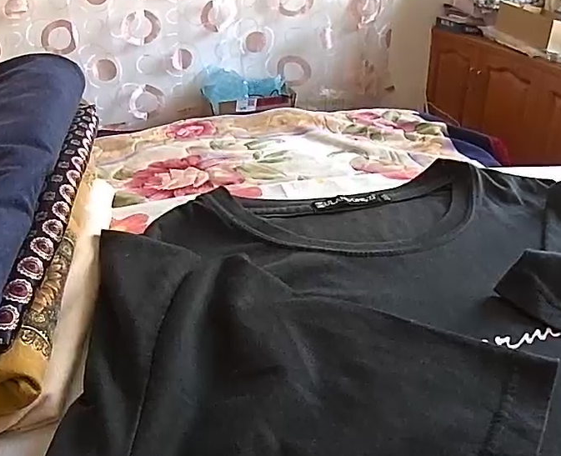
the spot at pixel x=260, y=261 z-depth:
30.7 cm.
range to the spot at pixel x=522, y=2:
177.8 cm.
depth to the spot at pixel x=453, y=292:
27.7 cm.
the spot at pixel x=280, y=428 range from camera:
19.1 cm.
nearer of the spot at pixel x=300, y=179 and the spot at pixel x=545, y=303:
The spot at pixel x=545, y=303.
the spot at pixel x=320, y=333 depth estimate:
24.1 cm.
